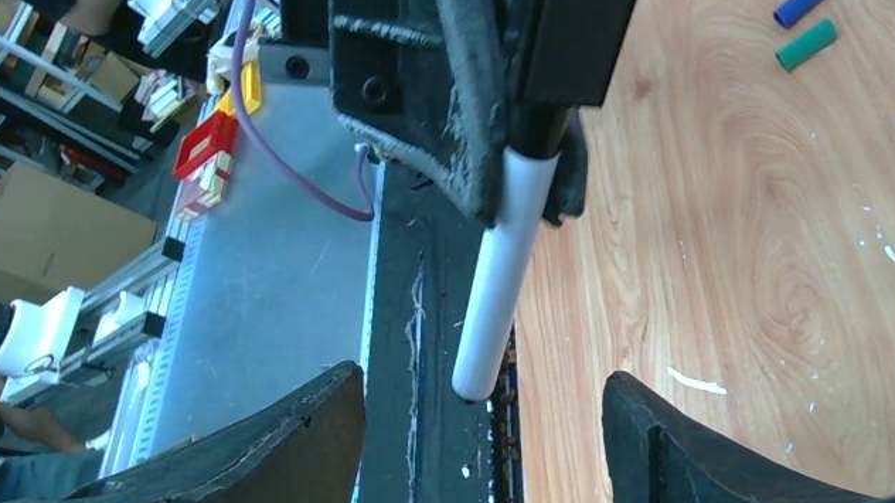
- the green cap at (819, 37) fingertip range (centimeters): 31
